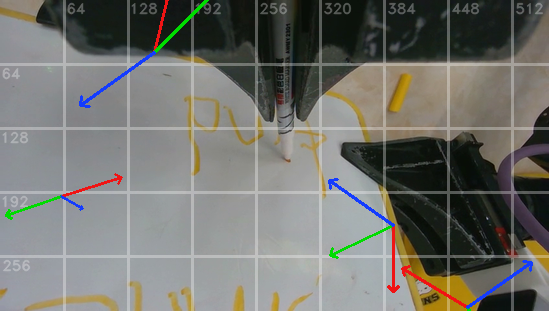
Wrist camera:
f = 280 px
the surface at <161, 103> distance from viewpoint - 19 centimetres
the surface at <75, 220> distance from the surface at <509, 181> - 24 centimetres
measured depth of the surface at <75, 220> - 13 centimetres
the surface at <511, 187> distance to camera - 17 centimetres
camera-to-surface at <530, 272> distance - 18 centimetres
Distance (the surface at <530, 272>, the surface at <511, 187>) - 6 centimetres
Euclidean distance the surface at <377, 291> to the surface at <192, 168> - 14 centimetres
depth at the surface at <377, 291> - 17 centimetres
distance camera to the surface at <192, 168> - 17 centimetres
